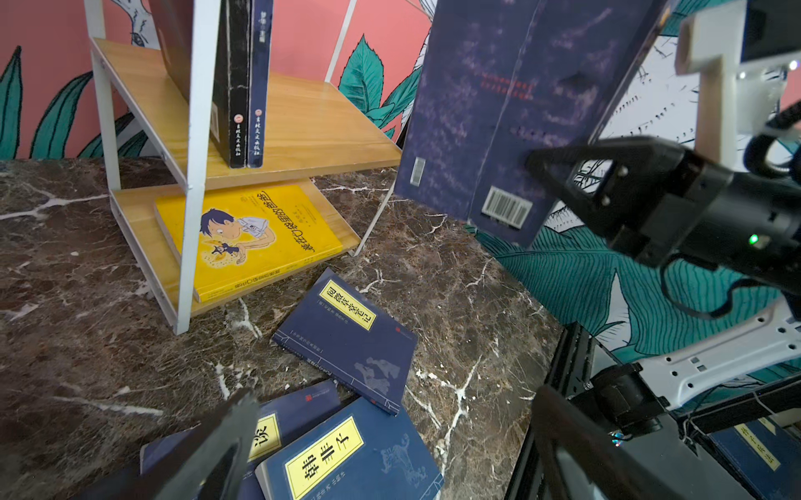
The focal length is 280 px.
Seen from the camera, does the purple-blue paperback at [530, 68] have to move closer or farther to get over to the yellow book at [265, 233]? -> farther
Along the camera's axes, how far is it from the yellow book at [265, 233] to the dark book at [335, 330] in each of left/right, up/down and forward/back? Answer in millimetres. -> right 102 mm, down 131 mm, back 5 mm
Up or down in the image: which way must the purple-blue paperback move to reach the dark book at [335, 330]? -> down
